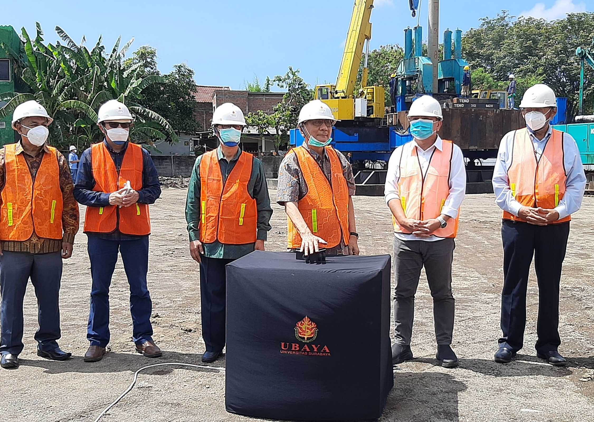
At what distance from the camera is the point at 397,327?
4.85 m

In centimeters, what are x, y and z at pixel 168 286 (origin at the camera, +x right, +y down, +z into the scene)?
(-155, 91, 762)

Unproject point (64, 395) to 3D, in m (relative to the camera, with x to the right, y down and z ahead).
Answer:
(-1.53, 1.22, 4.16)

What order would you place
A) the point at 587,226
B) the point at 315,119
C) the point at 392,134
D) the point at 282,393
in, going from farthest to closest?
the point at 392,134, the point at 587,226, the point at 315,119, the point at 282,393

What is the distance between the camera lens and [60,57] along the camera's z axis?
944 inches

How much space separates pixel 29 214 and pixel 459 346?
357cm

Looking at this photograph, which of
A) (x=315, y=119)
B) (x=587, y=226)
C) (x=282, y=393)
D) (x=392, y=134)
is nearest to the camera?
(x=282, y=393)

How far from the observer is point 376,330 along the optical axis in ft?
11.9

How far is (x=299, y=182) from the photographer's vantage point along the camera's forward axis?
4539 millimetres

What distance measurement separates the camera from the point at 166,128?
2511 cm

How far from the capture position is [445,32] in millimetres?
24766

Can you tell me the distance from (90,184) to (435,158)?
2666mm

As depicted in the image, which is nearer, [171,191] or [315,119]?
[315,119]

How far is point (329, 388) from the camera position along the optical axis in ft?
12.0

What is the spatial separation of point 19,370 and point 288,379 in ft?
7.35

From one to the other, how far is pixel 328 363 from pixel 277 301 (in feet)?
1.53

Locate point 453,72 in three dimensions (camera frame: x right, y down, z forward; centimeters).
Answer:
(602, -534, 2438)

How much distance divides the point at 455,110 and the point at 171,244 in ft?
43.4

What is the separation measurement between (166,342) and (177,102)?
29329mm

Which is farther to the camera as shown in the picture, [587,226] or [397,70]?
[397,70]

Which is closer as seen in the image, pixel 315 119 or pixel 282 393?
pixel 282 393

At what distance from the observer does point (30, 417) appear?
3.83 m

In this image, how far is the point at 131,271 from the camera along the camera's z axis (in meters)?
5.00
